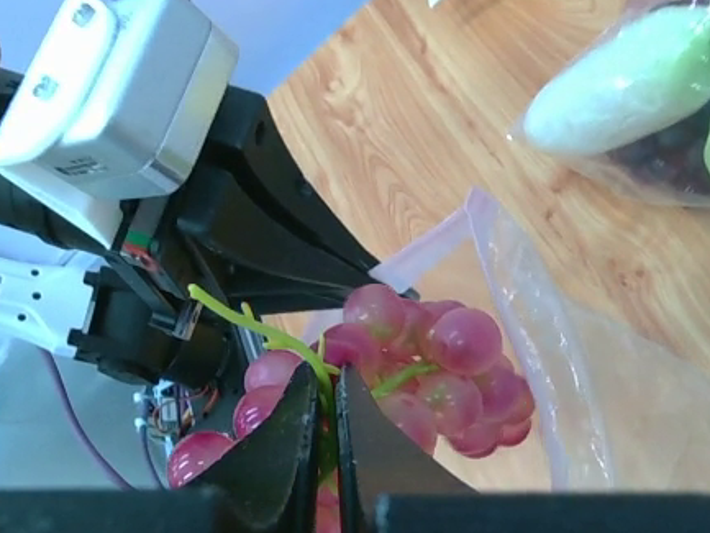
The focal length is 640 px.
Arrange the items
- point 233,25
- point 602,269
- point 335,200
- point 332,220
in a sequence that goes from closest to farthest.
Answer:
point 332,220
point 602,269
point 335,200
point 233,25

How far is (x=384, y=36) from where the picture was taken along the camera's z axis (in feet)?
2.068

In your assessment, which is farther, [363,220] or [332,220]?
[363,220]

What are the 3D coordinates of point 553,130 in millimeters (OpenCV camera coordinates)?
(117, -80, 381)

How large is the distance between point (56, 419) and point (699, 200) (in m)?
0.684

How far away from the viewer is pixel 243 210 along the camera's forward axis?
199mm

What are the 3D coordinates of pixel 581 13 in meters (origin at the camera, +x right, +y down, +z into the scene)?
(0.175, -0.195, 0.503)

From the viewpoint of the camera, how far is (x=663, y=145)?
1.227 feet

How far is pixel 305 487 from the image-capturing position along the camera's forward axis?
0.272ft

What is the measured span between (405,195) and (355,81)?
0.159 meters

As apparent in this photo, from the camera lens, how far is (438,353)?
0.603 ft

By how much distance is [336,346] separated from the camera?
0.539ft

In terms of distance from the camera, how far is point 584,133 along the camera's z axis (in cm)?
36.7

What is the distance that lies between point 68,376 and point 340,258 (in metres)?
0.612

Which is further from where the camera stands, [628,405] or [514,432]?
[628,405]

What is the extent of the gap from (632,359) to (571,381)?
0.038m

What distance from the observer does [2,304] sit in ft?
1.462

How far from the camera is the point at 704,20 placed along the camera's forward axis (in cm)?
30.5

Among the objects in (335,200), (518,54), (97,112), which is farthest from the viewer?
(335,200)

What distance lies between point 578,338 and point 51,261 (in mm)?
411

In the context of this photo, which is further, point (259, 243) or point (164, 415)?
point (164, 415)

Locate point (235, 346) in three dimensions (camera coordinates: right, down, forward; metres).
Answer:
(-0.110, 0.074, 0.579)

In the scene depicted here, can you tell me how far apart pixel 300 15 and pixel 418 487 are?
0.700 meters
